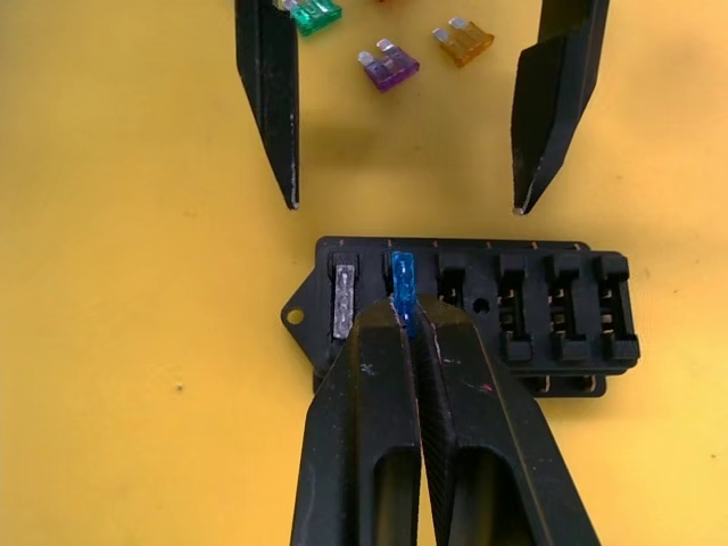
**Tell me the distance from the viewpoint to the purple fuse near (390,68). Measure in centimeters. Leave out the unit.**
17

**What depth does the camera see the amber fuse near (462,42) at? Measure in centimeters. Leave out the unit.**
18

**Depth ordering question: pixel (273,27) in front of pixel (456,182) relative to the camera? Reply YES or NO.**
YES

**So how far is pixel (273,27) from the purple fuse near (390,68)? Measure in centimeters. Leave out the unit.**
7

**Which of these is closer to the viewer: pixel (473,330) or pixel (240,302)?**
pixel (473,330)

